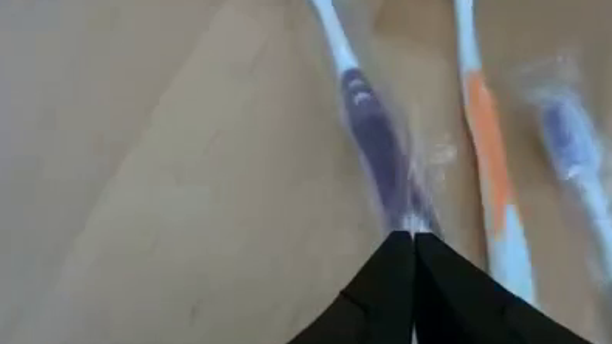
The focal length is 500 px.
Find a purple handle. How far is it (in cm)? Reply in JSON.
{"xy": [405, 205], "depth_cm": 15.2}
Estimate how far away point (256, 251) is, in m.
0.14
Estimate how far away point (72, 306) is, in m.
0.12
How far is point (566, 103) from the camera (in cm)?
18.7
